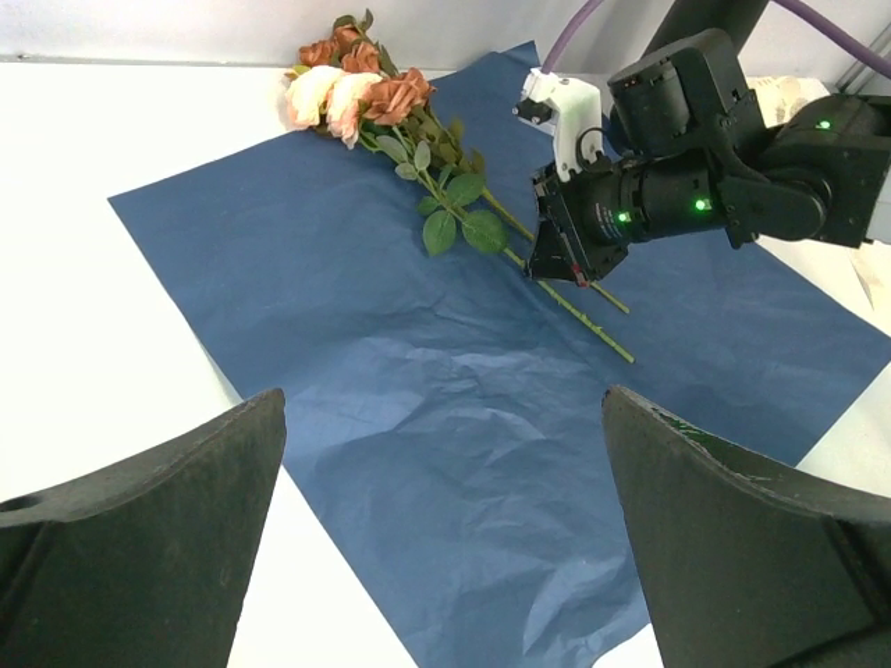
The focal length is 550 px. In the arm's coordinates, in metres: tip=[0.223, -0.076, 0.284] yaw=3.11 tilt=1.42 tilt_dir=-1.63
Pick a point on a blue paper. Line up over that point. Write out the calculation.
Blue paper: at (447, 455)
Where the gripper would land: (385, 557)
Gap right in the image ≈ 0.044 m
Gap up in the image ≈ 0.075 m
Image right, in the arm's axes = (cos(yaw), sin(yaw)) = (cos(3.11), sin(3.11)) = (-1.000, 0.032)
Image up, in the arm's axes = (-sin(yaw), cos(yaw)) = (-0.032, -1.000)
Move = gap right × image right + gap up × image up = 0.044 × (-1.000, 0.032) + 0.075 × (-0.032, -1.000) = (-0.046, -0.074) m
Goal = tip + move = (0.223, -0.076) + (-0.046, -0.074) = (0.177, -0.150) m
Distance to move = √((-0.046)² + (-0.074)²) = 0.087 m
Lined up to begin with (within 0.02 m)? 0.087 ≥ 0.02, so no
